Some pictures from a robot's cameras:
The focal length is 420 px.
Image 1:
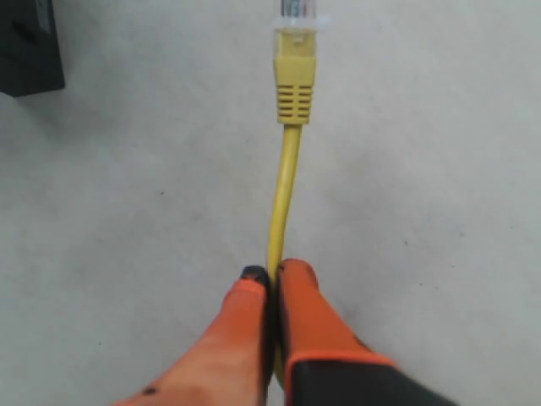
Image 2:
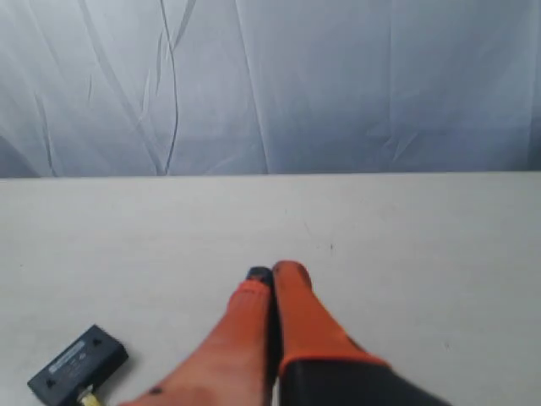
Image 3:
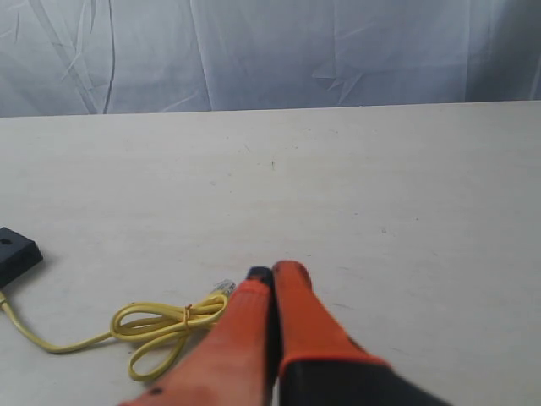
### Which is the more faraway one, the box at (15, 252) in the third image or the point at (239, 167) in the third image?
point at (239, 167) in the third image

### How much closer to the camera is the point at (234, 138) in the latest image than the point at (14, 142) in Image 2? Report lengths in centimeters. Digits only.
38.7

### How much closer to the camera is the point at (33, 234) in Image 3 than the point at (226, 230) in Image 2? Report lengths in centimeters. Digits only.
17.2

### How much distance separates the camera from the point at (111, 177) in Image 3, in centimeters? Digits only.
54.5

